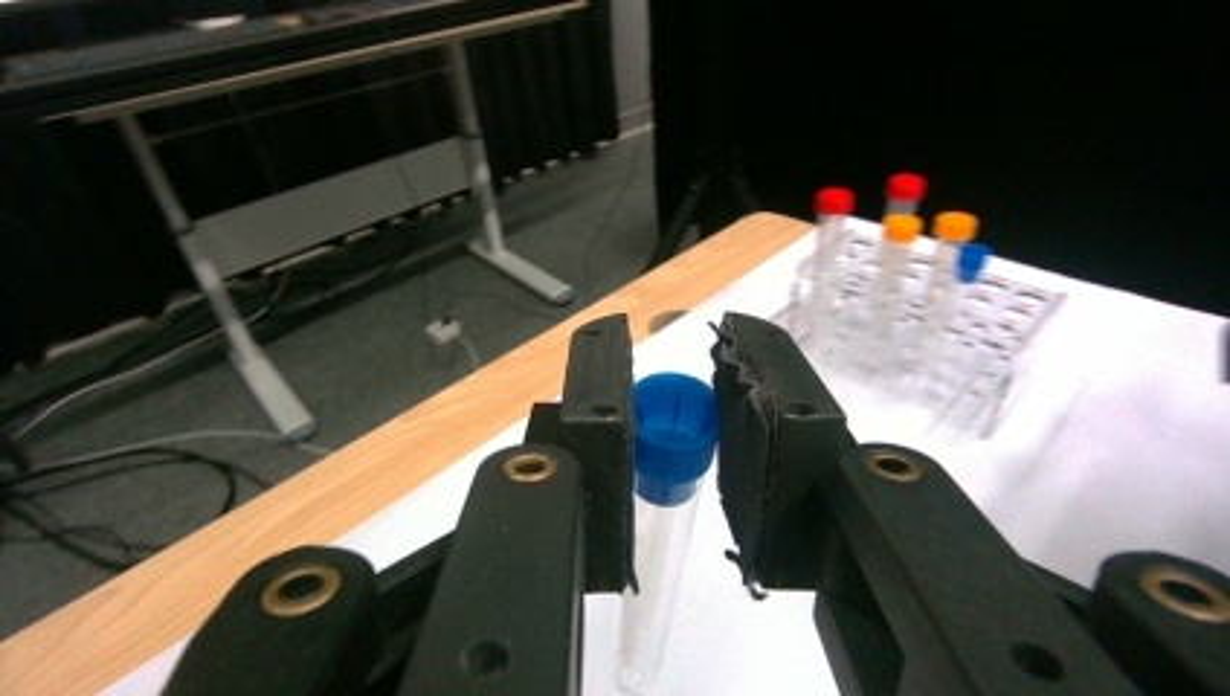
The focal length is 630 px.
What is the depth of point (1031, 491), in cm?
36.7
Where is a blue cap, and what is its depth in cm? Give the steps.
Location: (677, 404)
Endpoints: (673, 375), (677, 502)
Apparent span = √((677 − 673)² + (502 − 375)²) = 127 px
Actual span ≈ 2.0 cm
Distance from the camera = focal length × actual span / apparent span = 630 × 2.0 / 127 = 9.9 cm
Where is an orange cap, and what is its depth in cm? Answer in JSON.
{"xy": [955, 227], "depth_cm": 38.8}
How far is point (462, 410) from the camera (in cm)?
49.6
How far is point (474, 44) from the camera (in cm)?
207.4
